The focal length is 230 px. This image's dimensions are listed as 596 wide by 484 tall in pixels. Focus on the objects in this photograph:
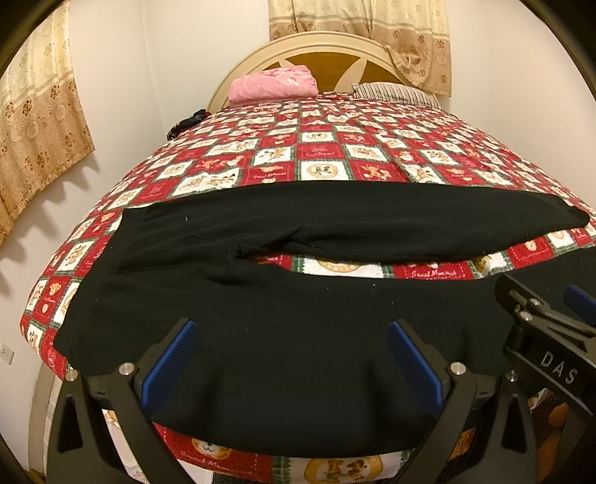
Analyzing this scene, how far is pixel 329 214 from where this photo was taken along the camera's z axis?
0.810 feet

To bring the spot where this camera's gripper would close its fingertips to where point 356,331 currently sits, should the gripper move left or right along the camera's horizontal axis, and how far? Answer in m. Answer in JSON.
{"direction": "right", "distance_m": 0.046}

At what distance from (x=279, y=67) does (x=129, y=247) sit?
161.2cm

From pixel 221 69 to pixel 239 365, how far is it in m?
1.858

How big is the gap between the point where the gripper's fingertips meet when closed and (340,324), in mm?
47

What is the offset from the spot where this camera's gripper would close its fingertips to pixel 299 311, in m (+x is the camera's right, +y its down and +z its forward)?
(0.006, 0.008, 0.038)

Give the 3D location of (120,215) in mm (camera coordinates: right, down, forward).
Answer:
(-312, -70, 326)

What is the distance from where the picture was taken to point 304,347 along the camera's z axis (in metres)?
0.147

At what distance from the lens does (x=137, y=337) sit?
0.156 metres

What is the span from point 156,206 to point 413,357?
0.354m

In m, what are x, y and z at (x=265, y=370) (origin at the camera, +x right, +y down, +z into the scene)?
(-0.018, 0.077, 0.137)

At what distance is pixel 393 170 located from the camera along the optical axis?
33.8 cm

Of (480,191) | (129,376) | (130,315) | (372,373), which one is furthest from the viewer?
(480,191)

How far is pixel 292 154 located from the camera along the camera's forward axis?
40.3 cm

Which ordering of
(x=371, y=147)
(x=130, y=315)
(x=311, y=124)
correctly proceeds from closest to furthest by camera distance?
(x=130, y=315), (x=371, y=147), (x=311, y=124)

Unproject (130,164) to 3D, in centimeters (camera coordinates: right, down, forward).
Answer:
(-109.6, -61.4, 118.3)

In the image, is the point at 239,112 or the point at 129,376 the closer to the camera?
the point at 129,376

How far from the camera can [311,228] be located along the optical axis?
0.740ft

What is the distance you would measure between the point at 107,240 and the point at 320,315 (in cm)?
33.6

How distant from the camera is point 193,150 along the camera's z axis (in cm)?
53.6

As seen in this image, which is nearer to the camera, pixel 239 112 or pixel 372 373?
pixel 372 373

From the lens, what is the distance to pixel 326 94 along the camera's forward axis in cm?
118.0

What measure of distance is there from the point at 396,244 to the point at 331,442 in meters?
0.182

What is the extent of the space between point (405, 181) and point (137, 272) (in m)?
0.382

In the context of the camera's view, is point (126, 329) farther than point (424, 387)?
Yes

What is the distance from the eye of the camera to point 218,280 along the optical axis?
0.198 metres

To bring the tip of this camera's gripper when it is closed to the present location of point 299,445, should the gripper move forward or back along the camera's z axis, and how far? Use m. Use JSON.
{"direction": "back", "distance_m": 0.033}
